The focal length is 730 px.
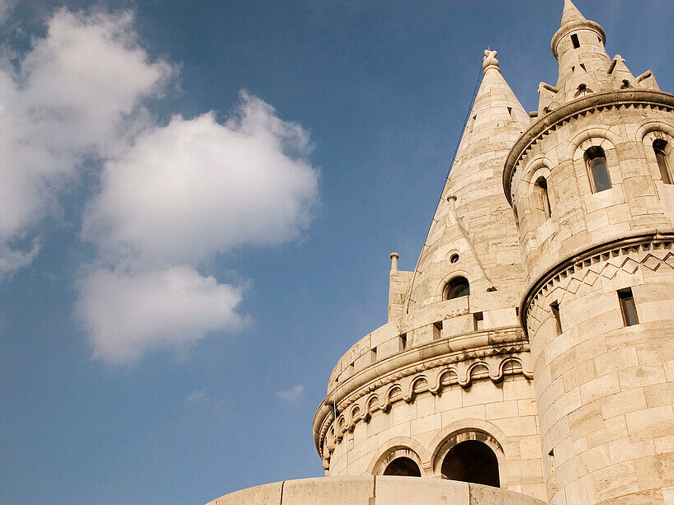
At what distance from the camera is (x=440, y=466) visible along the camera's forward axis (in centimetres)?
1517

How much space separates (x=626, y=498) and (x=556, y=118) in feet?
24.0

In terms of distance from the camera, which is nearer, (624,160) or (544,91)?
(624,160)

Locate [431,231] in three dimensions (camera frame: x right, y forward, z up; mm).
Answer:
(2741, 21147, 600)

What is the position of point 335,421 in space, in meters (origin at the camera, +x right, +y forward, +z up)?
(-0.03, 18.28, -4.20)

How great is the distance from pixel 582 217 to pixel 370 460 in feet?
23.6

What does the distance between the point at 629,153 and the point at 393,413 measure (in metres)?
7.58

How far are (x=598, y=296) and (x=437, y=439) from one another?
5.20m

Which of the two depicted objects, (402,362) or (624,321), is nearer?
(624,321)

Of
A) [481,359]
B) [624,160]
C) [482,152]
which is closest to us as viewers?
[624,160]

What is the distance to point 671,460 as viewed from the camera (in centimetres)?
994

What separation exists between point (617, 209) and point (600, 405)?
3.47m

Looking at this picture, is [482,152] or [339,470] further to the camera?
[482,152]

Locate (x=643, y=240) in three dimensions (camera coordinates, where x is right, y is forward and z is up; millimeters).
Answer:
(5057, 11844, 203)

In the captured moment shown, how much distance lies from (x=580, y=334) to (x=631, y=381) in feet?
4.04

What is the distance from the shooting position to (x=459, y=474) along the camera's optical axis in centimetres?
1587

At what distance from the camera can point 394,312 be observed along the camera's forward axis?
20.4 meters

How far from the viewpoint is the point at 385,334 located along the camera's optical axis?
57.8 ft

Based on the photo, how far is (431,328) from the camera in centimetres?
1660

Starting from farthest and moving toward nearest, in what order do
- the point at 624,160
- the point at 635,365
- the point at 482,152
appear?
the point at 482,152 > the point at 624,160 > the point at 635,365

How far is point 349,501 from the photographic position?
968cm

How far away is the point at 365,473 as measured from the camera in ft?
52.0

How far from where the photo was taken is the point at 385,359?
16.9 metres
